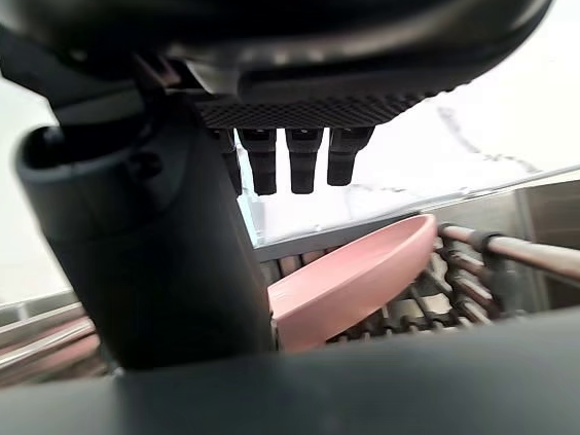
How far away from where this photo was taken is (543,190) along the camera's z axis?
23.8cm

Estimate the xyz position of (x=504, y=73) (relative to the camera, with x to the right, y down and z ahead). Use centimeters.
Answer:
(27.7, -18.7, 40.4)

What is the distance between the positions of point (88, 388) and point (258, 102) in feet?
0.195

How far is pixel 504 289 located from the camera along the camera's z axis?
0.418 feet

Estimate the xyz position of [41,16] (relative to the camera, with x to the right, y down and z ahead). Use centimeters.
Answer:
(-3.5, -2.8, 4.3)

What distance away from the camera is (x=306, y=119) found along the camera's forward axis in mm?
79

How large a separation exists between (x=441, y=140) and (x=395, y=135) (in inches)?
2.39

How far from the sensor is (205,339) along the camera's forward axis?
60 mm

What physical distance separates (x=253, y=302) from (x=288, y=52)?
4.9 centimetres

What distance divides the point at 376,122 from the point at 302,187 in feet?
0.254

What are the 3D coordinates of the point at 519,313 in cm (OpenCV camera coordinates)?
(9.5, 4.0, 12.7)

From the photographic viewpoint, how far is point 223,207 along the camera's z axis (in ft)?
0.199

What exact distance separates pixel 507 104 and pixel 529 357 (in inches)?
18.48

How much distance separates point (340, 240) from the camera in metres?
0.299

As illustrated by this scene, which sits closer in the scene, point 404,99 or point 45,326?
point 404,99

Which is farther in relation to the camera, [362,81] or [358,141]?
[358,141]

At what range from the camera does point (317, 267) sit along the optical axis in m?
0.270

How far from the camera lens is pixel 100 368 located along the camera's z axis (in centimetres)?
17.3

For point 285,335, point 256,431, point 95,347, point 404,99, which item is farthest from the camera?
point 95,347

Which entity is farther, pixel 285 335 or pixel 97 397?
pixel 285 335

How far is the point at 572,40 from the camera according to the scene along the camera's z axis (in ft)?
1.262

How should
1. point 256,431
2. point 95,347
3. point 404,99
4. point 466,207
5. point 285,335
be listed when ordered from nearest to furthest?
point 256,431, point 404,99, point 285,335, point 95,347, point 466,207

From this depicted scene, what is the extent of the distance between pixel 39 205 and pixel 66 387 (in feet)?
0.100
